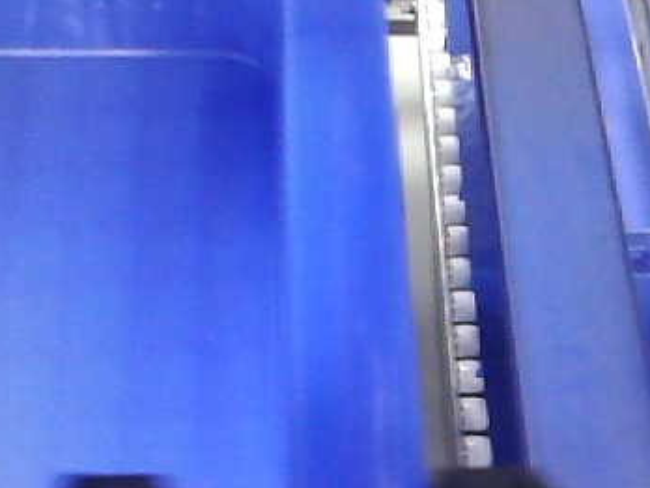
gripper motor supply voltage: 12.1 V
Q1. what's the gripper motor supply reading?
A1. 12.1 V

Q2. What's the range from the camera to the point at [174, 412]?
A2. 11.6 inches.

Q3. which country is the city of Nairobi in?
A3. Kenya

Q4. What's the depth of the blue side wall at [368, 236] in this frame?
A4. 6.3 inches.

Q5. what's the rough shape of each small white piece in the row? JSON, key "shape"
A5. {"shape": "roughly rectangular, with rounded edges"}

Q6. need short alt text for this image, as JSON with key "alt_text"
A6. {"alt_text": "Blurry close-up of blue surfaces with a row of small white pieces along a metal strip"}

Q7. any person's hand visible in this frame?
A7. no, none visible

